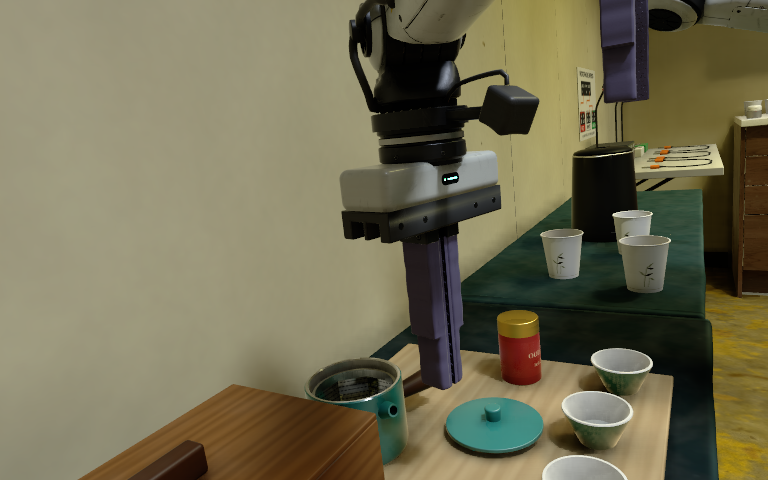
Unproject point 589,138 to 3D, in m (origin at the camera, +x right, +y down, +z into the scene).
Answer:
(0.934, -0.461, 2.360)

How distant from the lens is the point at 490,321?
78.0 cm

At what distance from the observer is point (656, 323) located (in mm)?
705

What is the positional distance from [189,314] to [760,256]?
2969 mm

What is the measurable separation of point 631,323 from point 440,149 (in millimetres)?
504

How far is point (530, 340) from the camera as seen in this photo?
0.56 metres

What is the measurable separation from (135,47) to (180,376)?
0.31m

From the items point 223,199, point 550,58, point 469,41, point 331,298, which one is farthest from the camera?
point 550,58

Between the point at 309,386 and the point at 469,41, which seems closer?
the point at 309,386

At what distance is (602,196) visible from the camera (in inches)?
44.97

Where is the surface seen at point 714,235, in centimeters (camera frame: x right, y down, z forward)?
(203.9, -2.8, 320.3)

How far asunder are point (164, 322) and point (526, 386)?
377 millimetres

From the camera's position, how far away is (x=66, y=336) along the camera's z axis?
16.21 inches

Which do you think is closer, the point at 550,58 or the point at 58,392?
the point at 58,392

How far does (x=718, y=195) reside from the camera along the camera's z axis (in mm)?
3145

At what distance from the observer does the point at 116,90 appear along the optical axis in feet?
1.46

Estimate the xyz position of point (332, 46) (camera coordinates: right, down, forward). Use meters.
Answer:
(-0.070, -0.264, 0.708)

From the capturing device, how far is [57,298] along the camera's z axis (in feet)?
1.33

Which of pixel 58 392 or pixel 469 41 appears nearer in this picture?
pixel 58 392

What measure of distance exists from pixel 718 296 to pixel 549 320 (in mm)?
2531

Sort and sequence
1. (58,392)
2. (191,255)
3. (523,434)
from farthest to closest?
1. (191,255)
2. (523,434)
3. (58,392)

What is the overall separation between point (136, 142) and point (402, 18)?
288 millimetres

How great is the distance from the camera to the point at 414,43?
12.51 inches
